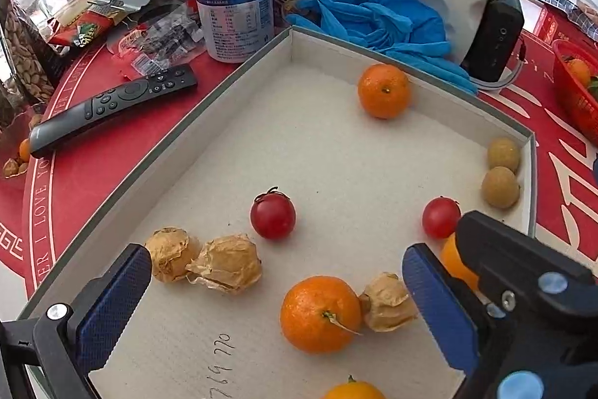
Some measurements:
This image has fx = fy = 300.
If the papery husked fruit @ (386, 302) drifted to the right in the image and the cherry tomato @ (273, 216) didn't move, would the two get closer horizontally? Format: JSON
Answer:
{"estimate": "no"}
To grab the cherry tomato @ (273, 216) from the side while staying clear of the papery husked fruit @ (386, 302), approach from its right or left side, camera's view? Format: JSON
Answer:
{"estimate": "left"}
